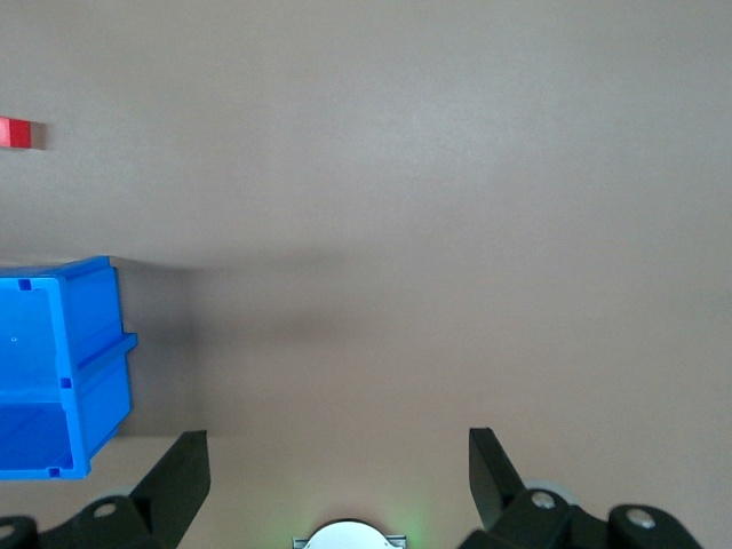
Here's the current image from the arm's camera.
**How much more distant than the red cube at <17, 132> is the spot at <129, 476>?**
5 inches

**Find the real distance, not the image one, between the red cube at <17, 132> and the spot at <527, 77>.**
26 inches

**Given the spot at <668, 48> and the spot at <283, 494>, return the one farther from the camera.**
the spot at <283, 494>

